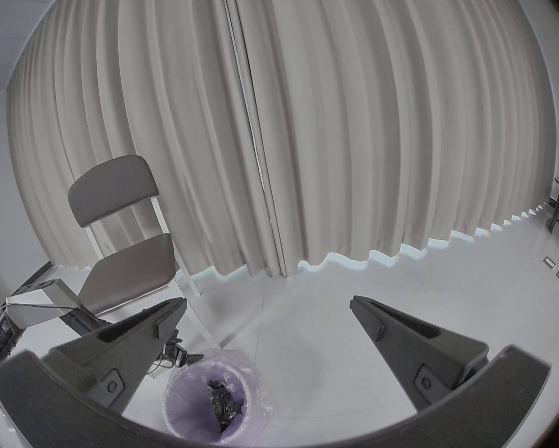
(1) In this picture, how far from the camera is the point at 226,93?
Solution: 0.628 meters
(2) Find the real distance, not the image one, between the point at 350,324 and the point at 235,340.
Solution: 0.483 meters
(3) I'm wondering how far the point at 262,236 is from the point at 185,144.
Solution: 0.561 meters
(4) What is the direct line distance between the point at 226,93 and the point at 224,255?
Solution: 0.833 meters
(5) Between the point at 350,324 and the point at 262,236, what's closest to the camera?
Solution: the point at 350,324
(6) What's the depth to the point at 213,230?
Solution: 0.893 meters
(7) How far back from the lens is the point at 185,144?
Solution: 0.678 meters
